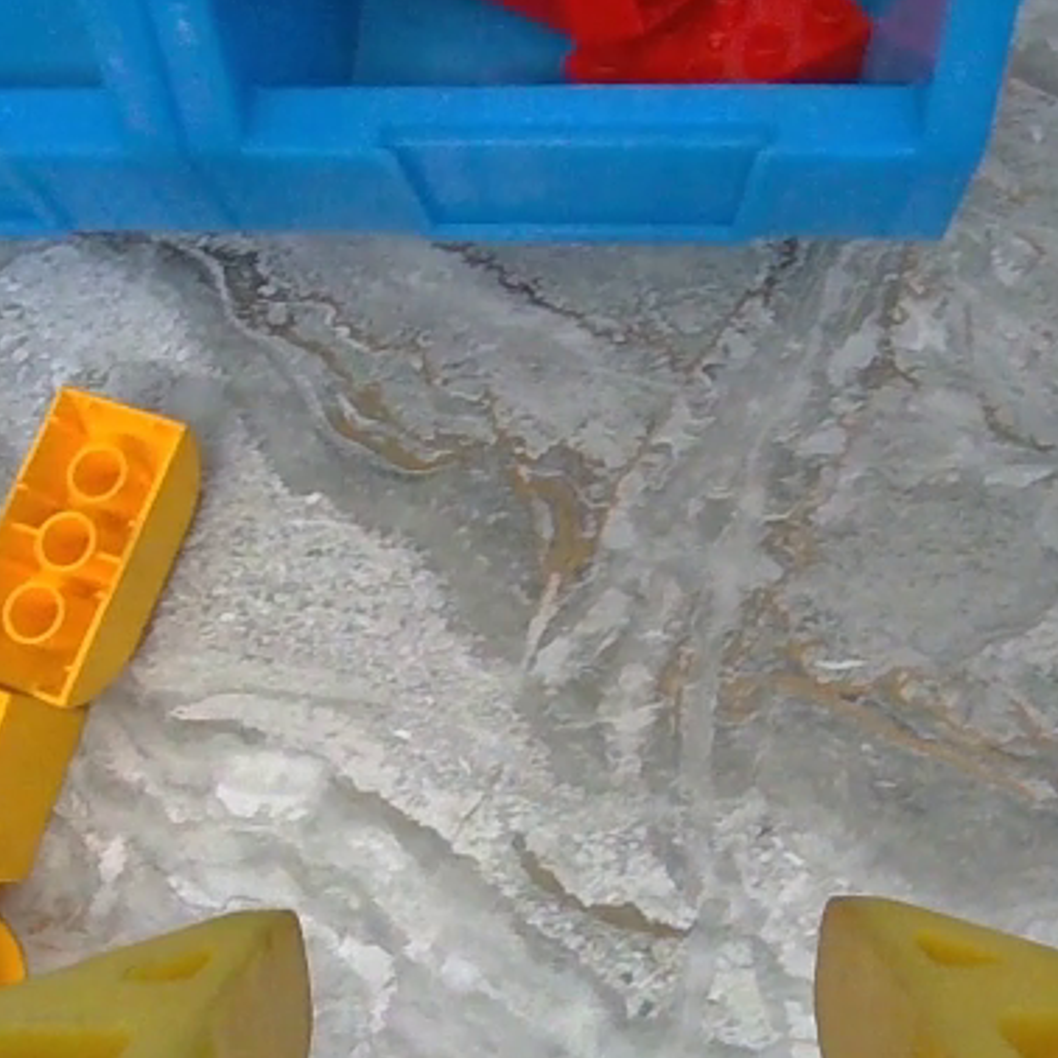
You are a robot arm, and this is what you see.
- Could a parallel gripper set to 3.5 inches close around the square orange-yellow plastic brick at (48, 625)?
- yes
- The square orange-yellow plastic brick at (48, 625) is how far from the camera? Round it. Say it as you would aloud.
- nine inches
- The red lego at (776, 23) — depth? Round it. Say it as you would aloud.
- ten inches
